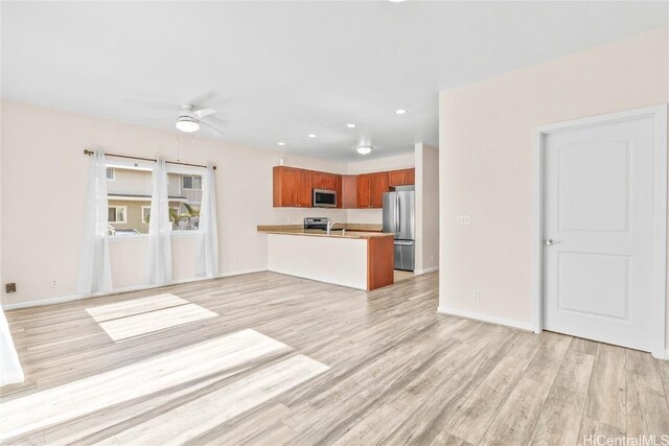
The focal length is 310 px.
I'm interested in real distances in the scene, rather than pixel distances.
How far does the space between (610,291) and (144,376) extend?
160 inches

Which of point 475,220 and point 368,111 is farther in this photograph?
point 368,111

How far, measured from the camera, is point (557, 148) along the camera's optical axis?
3094 mm

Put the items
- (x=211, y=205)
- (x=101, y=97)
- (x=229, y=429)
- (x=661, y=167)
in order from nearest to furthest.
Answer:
(x=229, y=429) < (x=661, y=167) < (x=101, y=97) < (x=211, y=205)

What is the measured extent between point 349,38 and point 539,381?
306cm

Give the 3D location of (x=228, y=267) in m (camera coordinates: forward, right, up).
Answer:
(6.37, -2.20, -0.93)

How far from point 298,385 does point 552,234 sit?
285cm

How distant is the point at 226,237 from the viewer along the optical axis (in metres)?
6.33

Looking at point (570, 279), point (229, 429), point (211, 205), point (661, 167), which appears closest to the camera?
point (229, 429)

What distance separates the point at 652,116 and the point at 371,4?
2.53 meters

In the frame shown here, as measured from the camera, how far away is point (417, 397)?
2.06 metres

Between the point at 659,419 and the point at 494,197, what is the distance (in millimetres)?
2159

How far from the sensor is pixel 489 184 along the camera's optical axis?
11.3 feet

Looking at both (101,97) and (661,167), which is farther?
(101,97)

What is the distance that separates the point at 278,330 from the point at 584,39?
12.9ft

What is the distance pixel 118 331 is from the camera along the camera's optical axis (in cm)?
331

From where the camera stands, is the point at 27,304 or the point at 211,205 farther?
the point at 211,205

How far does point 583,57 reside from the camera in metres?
2.85

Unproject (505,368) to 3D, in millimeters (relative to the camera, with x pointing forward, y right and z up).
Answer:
(2445, 1358, -1154)

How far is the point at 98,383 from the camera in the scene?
227 cm

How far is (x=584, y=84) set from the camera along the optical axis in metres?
2.87

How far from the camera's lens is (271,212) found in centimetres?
713

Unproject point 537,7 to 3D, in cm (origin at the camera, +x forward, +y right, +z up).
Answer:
(225, 148, 157)
